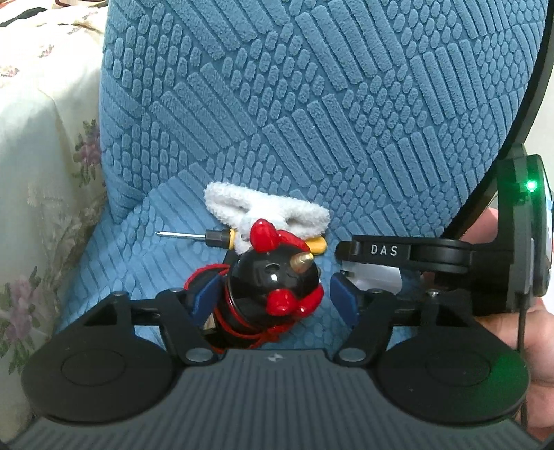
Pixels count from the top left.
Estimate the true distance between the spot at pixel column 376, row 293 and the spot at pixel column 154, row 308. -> 3.5 inches
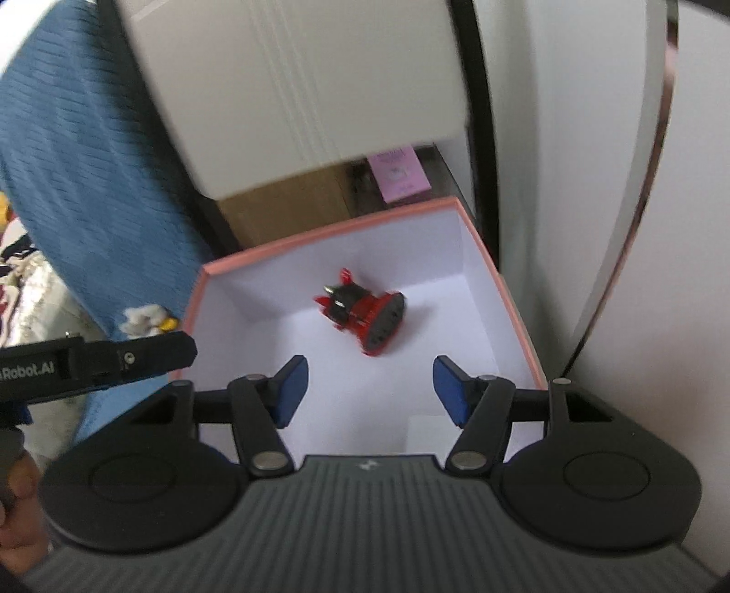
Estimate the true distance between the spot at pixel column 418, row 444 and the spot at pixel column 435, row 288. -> 7.6 inches
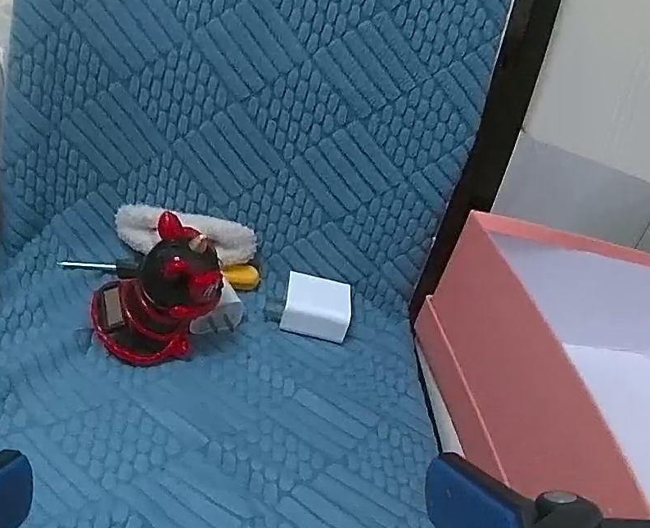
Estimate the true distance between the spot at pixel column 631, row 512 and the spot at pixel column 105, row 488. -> 11.3 inches
